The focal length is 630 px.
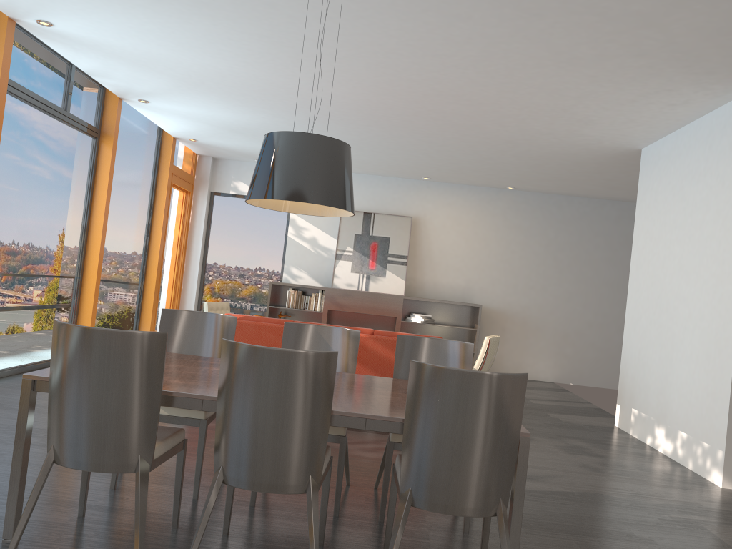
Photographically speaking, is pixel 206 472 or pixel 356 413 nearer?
pixel 356 413

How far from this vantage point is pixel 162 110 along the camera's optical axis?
789cm

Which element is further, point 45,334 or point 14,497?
point 45,334

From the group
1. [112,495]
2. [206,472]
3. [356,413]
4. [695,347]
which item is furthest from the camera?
[695,347]

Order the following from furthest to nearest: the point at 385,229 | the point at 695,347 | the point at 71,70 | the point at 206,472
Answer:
the point at 385,229 > the point at 71,70 > the point at 695,347 > the point at 206,472

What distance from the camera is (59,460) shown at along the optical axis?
2561 mm

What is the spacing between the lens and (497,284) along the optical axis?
421 inches

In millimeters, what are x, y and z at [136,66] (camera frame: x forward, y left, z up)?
(6251, 2266, 1993)

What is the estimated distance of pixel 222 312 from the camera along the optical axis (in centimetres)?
844

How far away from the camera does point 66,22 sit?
17.3 ft

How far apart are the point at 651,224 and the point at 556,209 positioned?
4004 millimetres

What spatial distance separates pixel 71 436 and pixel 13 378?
4.18 m

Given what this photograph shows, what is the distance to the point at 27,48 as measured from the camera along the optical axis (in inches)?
233

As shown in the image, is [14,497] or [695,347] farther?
[695,347]

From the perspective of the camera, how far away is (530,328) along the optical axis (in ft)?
34.9

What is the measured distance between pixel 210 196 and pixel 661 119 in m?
7.32

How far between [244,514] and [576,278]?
8543 millimetres

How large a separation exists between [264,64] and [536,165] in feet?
14.4

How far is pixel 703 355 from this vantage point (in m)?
5.37

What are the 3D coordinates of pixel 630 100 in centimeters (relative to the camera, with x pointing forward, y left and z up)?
(564, -236, 150)

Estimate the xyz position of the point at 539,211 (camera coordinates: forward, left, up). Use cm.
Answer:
(1071, -293, 96)

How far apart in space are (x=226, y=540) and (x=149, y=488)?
79 cm

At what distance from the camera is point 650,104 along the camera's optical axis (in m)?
5.68
